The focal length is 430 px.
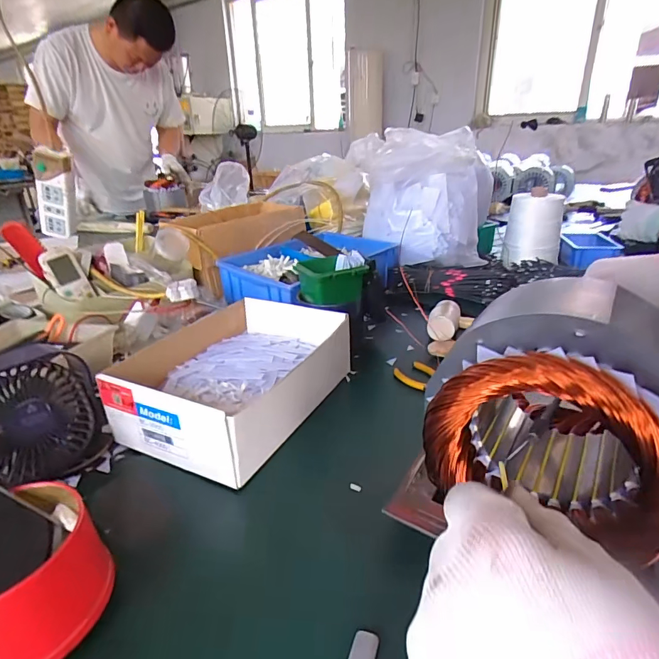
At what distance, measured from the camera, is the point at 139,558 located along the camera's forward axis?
1.083 feet

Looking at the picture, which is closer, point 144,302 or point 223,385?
point 223,385

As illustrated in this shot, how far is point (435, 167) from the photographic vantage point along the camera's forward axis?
0.812 m

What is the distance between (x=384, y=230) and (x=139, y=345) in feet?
1.713

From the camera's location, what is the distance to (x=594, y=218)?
58.91 inches

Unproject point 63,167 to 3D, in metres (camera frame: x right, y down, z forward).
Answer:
(-0.482, -0.293, 0.779)

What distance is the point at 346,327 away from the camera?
0.525 meters

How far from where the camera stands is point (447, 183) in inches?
31.51

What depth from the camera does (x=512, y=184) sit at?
1856 mm

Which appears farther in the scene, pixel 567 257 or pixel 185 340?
pixel 567 257

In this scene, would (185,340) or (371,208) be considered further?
(371,208)

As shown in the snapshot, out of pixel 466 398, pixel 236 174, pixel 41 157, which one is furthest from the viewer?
pixel 236 174

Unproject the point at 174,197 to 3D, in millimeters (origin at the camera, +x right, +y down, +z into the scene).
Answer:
(-617, -525, 1710)

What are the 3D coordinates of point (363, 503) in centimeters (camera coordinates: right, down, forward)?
(2.9, 15.1, 37.2)

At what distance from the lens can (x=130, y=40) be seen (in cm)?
147.5

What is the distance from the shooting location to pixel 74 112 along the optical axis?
1.646m

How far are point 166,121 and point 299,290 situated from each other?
187.9 cm

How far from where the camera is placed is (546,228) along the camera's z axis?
87.2 centimetres

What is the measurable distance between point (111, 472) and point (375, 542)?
26.3cm

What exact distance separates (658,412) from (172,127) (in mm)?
2402

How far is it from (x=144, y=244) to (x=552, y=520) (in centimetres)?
85.8

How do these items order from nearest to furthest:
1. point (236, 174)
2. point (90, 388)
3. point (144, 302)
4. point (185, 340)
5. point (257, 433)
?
1. point (257, 433)
2. point (90, 388)
3. point (185, 340)
4. point (144, 302)
5. point (236, 174)

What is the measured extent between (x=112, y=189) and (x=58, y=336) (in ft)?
4.685
